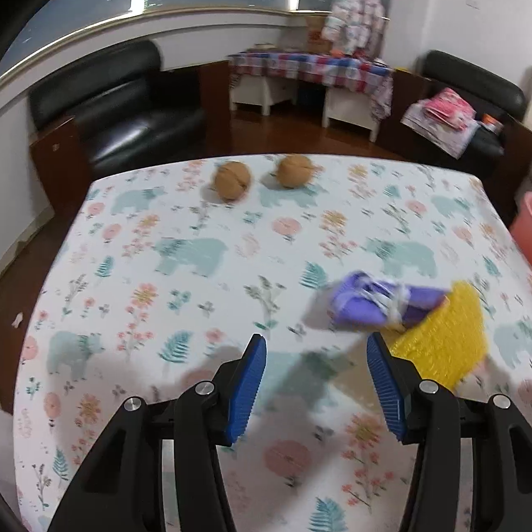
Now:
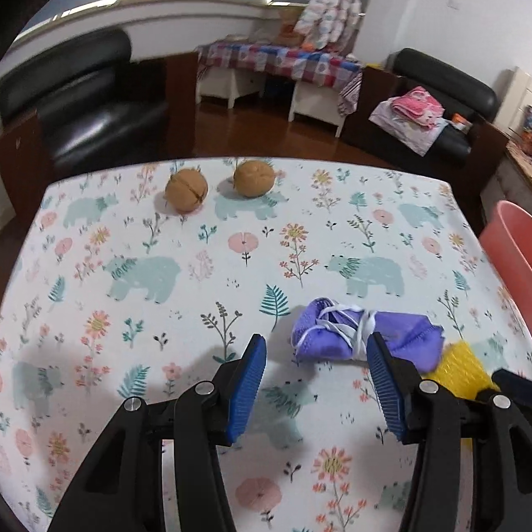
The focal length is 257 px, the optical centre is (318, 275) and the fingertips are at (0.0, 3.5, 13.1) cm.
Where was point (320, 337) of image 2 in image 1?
[358, 307]
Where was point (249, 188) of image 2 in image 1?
[291, 180]
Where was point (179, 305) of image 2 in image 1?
[226, 278]
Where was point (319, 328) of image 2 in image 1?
[357, 298]
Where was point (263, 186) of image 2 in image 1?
[303, 178]
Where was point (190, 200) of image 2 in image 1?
[236, 189]
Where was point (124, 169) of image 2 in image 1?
[170, 165]
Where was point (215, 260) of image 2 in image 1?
[260, 241]
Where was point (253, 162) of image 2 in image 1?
[294, 157]
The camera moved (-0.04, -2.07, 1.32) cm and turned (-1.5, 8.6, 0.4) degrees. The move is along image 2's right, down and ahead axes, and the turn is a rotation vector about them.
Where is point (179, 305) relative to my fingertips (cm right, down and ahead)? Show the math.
Same point in image 1: (226, 278)
Lens distortion: too large to triangulate
Depth by eye ≈ 14.6 cm
Right of the camera ≈ -8.9 cm
Down from the camera ≈ 1.9 cm
Offset = (right, down, depth) - fingertips = (-8.9, 1.9, 14.6) - (0.0, 3.5, 13.1) = (-8.9, -1.6, 1.5) cm
Would closing now pinch that exact spot? no
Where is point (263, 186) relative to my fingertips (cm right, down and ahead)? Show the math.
Same point in image 1: (303, 178)
Lens distortion: small
With the camera's turn undone = (303, 178) rotated by (1.5, -8.6, -0.4) degrees = (263, 168)
Disparity in y = 168 - 186 = -18 px
Pixels from centre = 168 - 275 = -107 px
Depth = (focal length × move down - pixels from centre × move ahead) / disparity = (257 × (-2.07) - (-107) × 1.32) / (-18) = (-531.99 - (-141.24)) / (-18) = -390.75 / (-18) = 21.7 cm
Right of the camera ≈ -5.0 cm
Down from the camera ≈ -8.0 cm
Offset = (right, down, depth) - fingertips = (-5.0, -8.0, 21.7) - (0.0, 3.5, 13.1) = (-5.0, -11.5, 8.6) cm
Would closing now pinch that exact spot? no
